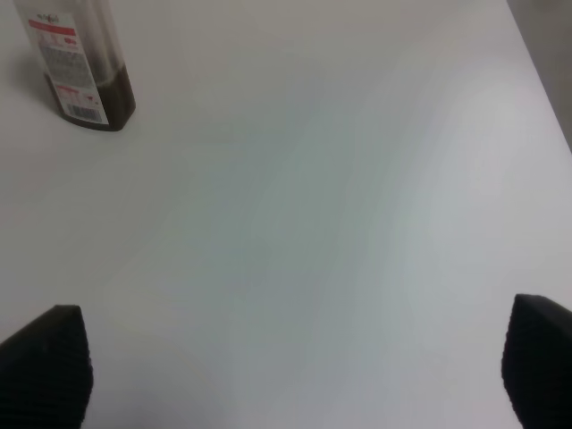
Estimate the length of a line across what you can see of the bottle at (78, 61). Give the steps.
True size ≈ 5.6 cm
Edges: (43, 71), (120, 50)
Size in pixels = sqrt((120 - 43)^2 + (71 - 50)^2) = 80 px
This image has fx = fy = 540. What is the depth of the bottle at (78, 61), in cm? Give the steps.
Depth = focal length * true size / size in pixels = 540 * 5.6 / 80 = 37.8 cm
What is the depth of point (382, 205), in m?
0.408
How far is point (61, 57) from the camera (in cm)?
38.0
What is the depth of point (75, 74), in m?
0.391
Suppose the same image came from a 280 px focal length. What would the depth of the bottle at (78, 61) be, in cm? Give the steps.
Depth = focal length * true size / size in pixels = 280 * 5.6 / 80 = 19.6 cm
